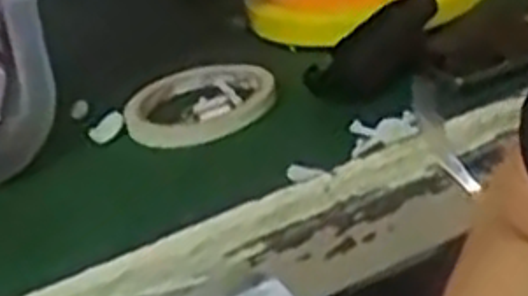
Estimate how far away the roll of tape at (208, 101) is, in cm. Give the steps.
Opposite edges: (124, 125), (275, 87)
True size ≈ 10.7 cm
Size in pixels = √((275 - 124)² + (125 - 87)²) = 156 px
Focal length ≈ 1110 px
Depth = focal length × true size / size in pixels = 1110 × 10.7 / 156 = 76.1 cm
